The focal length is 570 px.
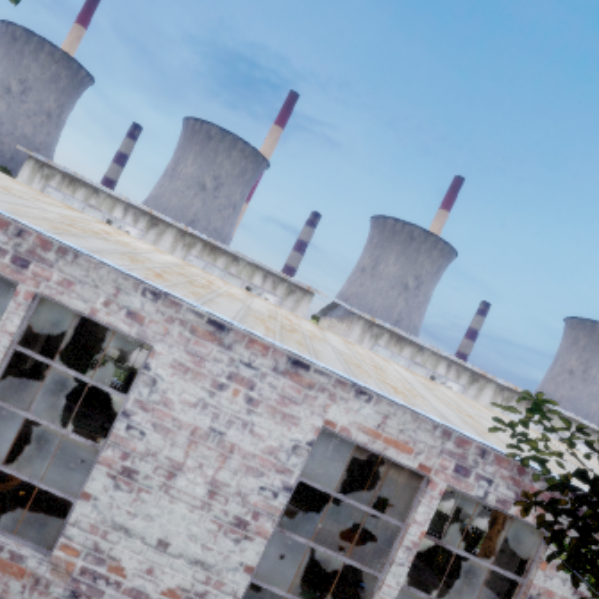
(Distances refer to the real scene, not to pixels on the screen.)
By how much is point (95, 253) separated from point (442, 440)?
5532 millimetres

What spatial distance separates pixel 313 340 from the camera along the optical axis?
10262 mm

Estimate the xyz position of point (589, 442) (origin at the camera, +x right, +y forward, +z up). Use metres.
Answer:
(2.09, 4.12, -1.04)

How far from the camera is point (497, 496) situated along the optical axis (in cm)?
810

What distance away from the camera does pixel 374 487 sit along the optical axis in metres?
20.0

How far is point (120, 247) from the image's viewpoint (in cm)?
1008

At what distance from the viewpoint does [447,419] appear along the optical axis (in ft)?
27.9

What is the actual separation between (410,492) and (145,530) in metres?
11.2

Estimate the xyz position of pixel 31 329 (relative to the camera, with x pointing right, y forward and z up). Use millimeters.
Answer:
(-7696, 16334, -901)

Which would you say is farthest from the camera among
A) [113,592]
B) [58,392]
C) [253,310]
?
[58,392]

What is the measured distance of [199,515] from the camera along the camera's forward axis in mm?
7730

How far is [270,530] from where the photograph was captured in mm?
7806

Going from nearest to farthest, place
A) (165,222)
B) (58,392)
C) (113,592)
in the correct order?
1. (113,592)
2. (58,392)
3. (165,222)

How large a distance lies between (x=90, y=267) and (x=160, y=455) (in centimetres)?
272

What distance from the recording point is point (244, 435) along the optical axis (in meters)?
7.82

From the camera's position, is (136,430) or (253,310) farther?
(253,310)

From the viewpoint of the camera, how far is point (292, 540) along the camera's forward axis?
16.0 metres

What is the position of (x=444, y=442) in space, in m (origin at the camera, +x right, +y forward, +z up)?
(2.04, 8.06, -2.04)

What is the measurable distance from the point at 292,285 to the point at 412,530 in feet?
74.9

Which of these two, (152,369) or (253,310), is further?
(253,310)

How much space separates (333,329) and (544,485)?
95.0 feet

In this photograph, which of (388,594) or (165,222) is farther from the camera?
(165,222)

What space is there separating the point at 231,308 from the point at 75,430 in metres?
9.92
